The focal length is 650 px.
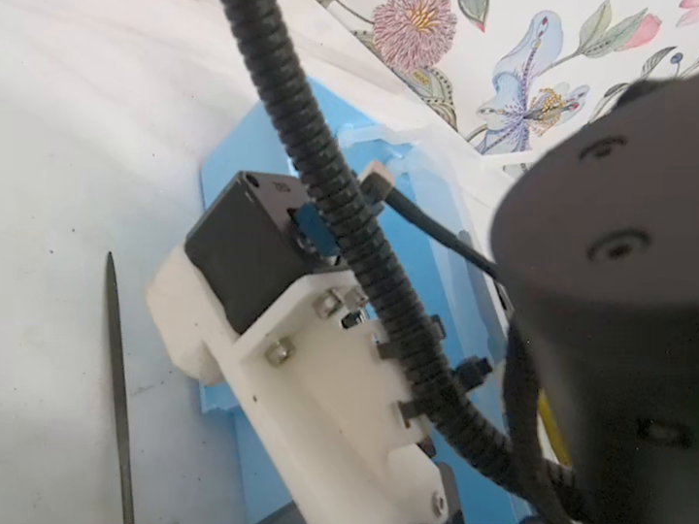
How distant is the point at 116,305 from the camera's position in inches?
10.50

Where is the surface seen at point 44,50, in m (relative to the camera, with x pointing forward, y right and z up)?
(0.306, -0.151, 0.096)

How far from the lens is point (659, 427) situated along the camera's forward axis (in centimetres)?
7.3

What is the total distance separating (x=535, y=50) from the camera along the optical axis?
731 millimetres

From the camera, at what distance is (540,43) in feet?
2.383

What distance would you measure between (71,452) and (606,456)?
0.196m

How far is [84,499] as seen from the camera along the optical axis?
217mm

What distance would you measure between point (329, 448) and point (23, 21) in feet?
0.864

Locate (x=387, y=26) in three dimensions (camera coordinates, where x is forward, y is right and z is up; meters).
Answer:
(0.687, 0.031, 0.220)

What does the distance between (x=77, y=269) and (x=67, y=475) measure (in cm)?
8.3

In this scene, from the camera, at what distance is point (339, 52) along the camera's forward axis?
592mm

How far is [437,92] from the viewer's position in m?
0.754

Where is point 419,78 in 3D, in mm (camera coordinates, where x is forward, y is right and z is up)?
(737, 68, 183)

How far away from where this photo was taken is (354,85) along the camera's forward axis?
582 mm

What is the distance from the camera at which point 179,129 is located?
36.0cm
